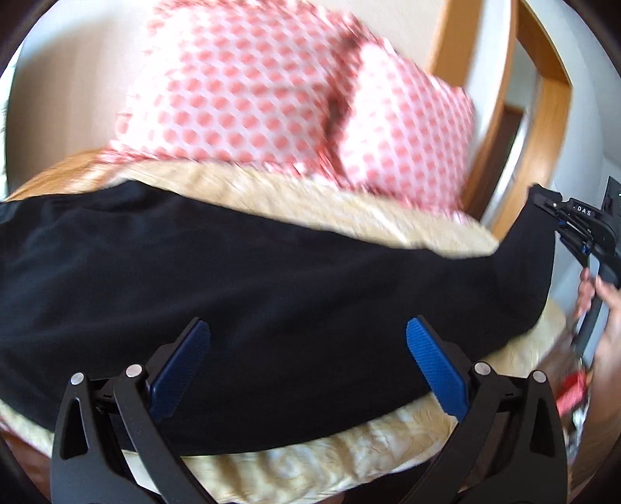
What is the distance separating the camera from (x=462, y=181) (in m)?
0.531

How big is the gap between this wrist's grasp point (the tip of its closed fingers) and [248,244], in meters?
0.093

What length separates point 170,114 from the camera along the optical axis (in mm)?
322

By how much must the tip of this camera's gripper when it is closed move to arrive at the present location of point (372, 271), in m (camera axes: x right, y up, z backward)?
(0.055, 0.020, -0.075)

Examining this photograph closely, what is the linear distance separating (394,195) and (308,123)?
250 millimetres

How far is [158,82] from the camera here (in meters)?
0.293

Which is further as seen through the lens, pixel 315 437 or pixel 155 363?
pixel 315 437

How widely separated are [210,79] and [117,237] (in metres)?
0.348

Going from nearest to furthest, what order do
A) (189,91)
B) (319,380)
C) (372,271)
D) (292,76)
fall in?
1. (319,380)
2. (372,271)
3. (189,91)
4. (292,76)

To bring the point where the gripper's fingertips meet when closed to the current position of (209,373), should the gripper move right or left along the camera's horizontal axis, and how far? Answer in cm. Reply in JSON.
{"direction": "left", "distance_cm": 5.2}

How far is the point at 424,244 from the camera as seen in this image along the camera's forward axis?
338 mm

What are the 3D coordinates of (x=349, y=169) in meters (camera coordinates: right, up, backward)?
(0.086, 0.180, -0.482)

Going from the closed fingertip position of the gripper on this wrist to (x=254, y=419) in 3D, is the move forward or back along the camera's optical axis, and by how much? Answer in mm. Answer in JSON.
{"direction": "back", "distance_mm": 38}

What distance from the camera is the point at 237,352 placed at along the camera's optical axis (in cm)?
12.2

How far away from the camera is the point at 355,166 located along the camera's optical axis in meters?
0.476

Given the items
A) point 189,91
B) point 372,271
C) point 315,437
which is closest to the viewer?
point 315,437

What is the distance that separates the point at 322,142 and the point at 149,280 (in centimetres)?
42.8

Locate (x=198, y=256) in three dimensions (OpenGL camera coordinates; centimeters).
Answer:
(-8.5, -0.2, -16.8)

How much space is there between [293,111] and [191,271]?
0.374 meters

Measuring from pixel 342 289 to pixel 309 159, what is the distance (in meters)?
0.336

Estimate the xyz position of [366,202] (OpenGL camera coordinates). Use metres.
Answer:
(0.103, 0.094, -0.417)

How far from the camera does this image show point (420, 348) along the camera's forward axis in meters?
0.092

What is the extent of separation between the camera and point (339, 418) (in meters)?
0.103

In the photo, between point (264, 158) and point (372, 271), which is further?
point (264, 158)

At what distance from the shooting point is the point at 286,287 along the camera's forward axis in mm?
173

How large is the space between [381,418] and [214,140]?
0.449 m

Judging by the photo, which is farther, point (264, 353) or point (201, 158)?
point (201, 158)
